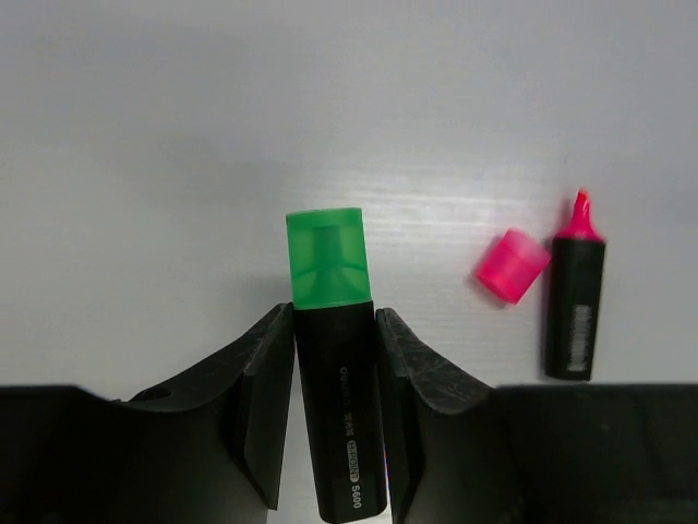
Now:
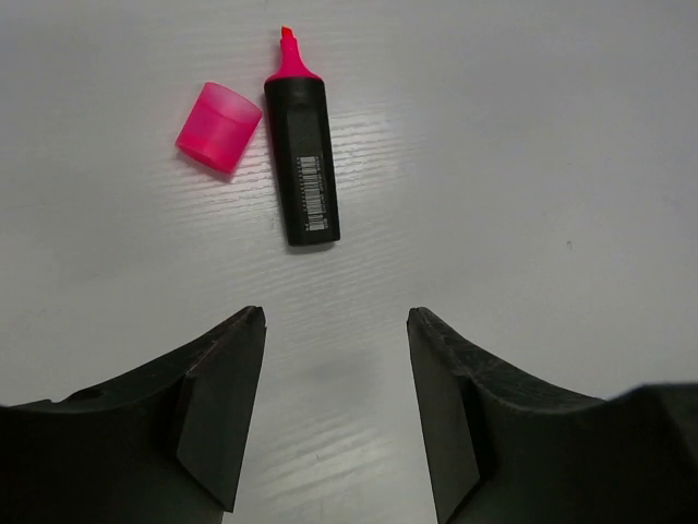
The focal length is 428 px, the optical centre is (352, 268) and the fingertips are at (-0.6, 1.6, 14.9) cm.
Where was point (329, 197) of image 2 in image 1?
[591, 342]
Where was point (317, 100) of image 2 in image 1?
[598, 259]
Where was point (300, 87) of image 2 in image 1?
[587, 247]
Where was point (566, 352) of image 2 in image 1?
out of view
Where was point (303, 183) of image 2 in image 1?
[574, 328]
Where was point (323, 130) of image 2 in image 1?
[597, 285]
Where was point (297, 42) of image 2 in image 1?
[589, 205]
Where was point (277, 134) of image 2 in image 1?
[557, 280]
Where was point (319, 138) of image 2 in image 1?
[593, 291]
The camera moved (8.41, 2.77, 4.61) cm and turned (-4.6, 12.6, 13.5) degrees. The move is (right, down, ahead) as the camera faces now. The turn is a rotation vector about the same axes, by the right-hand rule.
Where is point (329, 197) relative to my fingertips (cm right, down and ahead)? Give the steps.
Same point in image 1: (591, 342)
Lens distortion: small
Corrected for the turn = (591, 342) rotated by (4.6, -12.6, -13.5) degrees = (485, 260)
Disparity in x = 485 − 329 = 156 px
Pixels from centre = 485 − 352 = 133 px
Depth = (focal length × move right − pixels from centre × move ahead) / disparity = (428 × 8.41 − 133 × 4.61) / 156 = (3599.48 − 613.13) / 156 = 2986.35 / 156 = 19.1 cm
Right of the camera = (x − centre x) × depth / focal length = (329 − 352) × 19.1 / 428 = -1.0 cm
Down from the camera = (y − centre y) × depth / focal length = (197 − 268) × 19.1 / 428 = -3.2 cm
Offset = (right, down, depth) − fingertips = (-1.0, -3.2, 19.1) − (-0.6, 1.6, 14.9) = (-0.4, -4.8, 4.2) cm
Would the fingertips close on that exact spot? no
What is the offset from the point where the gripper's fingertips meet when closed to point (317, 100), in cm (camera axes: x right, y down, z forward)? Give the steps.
Same point in image 1: (598, 259)
Lens distortion: small
Corrected for the turn = (598, 259) rotated by (4.6, -12.6, -13.5) degrees = (476, 185)
Disparity in x = 476 − 317 = 159 px
Pixels from centre = 476 − 352 = 124 px
Depth = (focal length × move right − pixels from centre × move ahead) / disparity = (428 × 8.41 − 124 × 4.61) / 159 = (3599.48 − 571.64) / 159 = 3027.84 / 159 = 19.0 cm
Right of the camera = (x − centre x) × depth / focal length = (317 − 352) × 19.0 / 428 = -1.6 cm
Down from the camera = (y − centre y) × depth / focal length = (100 − 268) × 19.0 / 428 = -7.5 cm
Offset = (right, down, depth) − fingertips = (-1.6, -7.5, 19.0) − (-0.6, 1.6, 14.9) = (-1.0, -9.1, 4.1) cm
Would the fingertips close on that exact spot? no
